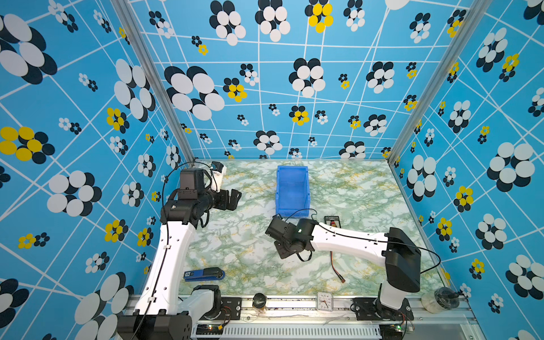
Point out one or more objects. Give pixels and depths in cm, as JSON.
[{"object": "dark lid glass jar", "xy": [259, 300], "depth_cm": 67.8}]
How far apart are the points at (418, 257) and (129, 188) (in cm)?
92.9
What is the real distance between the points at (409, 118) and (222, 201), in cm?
98.4
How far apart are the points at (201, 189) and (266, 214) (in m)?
0.48
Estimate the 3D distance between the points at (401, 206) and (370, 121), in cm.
45.6
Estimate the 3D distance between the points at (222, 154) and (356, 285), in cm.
94.8
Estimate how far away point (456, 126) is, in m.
0.81
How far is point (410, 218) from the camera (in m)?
0.99
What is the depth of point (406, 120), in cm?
105.2
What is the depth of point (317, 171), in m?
1.17
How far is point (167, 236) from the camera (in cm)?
45.2
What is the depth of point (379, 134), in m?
1.12
